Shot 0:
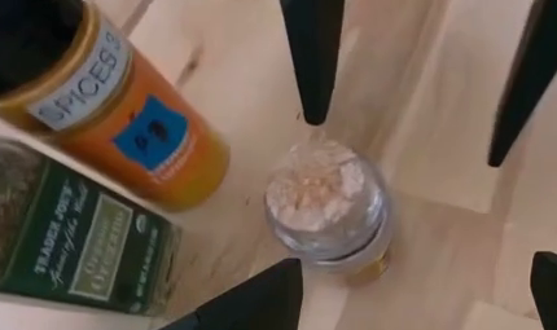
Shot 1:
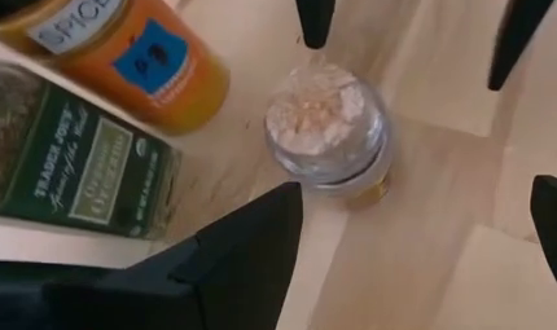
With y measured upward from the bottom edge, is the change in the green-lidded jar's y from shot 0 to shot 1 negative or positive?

positive

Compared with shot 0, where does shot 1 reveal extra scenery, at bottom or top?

bottom

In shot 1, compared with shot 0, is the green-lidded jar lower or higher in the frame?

higher

